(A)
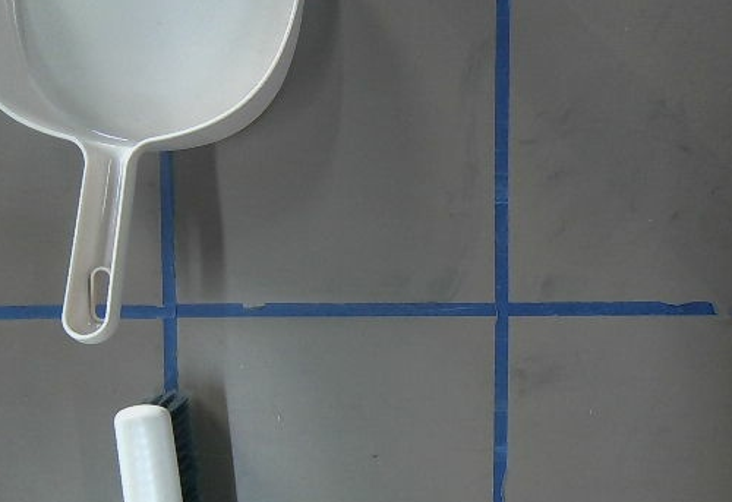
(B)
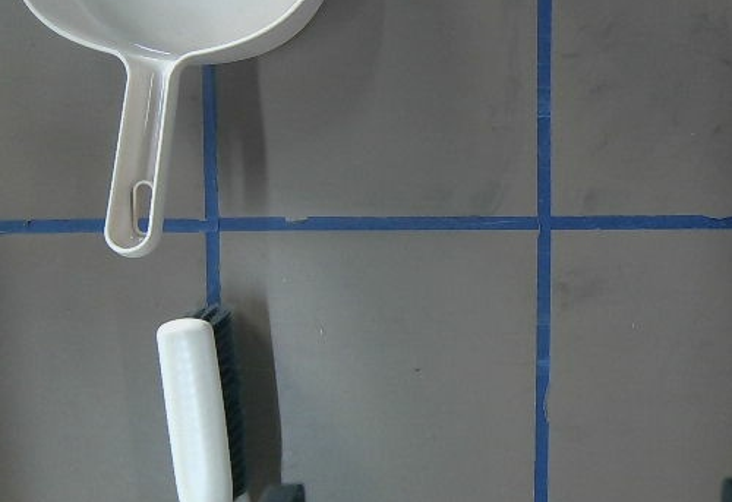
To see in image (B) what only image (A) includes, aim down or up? up
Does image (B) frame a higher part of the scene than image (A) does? no
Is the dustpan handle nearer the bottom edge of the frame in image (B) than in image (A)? no
